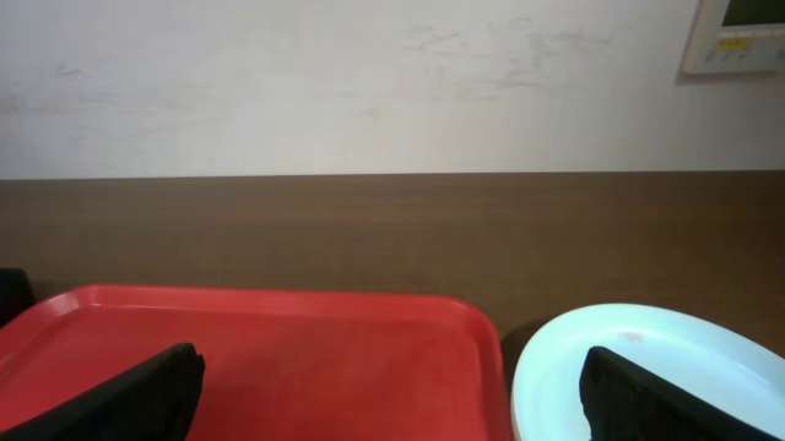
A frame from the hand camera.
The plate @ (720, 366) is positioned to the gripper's right.
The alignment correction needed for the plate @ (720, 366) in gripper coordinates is 9 in right and 5 in down.
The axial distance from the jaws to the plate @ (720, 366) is 5 in.
